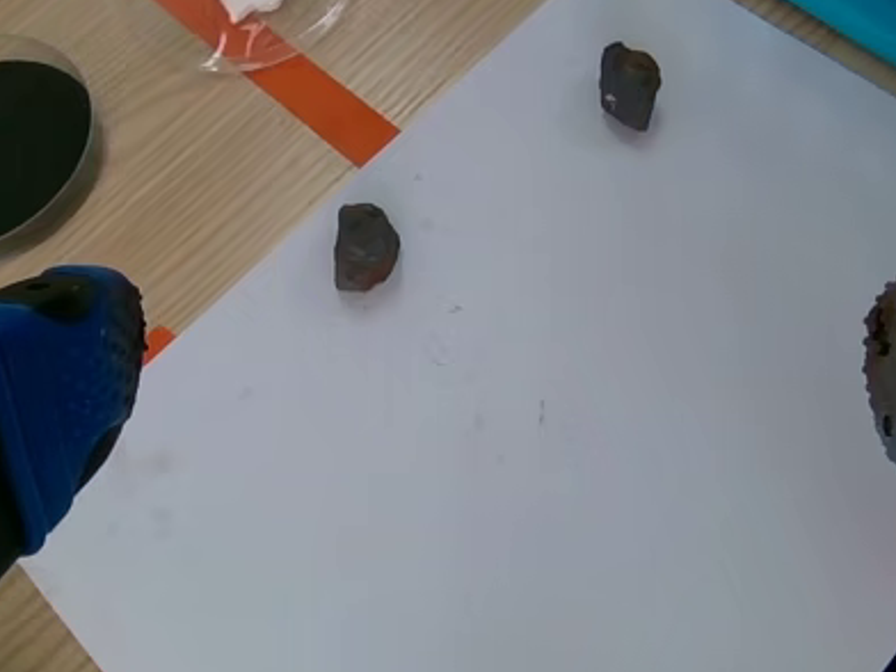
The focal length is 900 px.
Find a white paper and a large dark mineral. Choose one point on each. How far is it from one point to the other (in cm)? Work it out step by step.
White paper: pixel (533, 540), depth ~ 24.9 cm
Large dark mineral: pixel (369, 243), depth ~ 26.9 cm
Offset in the image plane ~ 9.6 cm
Depth offset = 26.9 - 24.9 = 2.0 cm
Straight-line distance = sqrt(offset in the image plane**2 + depth offset**2) = sqrt(9.6**2 + 2.0**2) = 9.8 cm
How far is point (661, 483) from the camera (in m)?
0.253
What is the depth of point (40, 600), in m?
0.252
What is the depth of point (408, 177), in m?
0.299
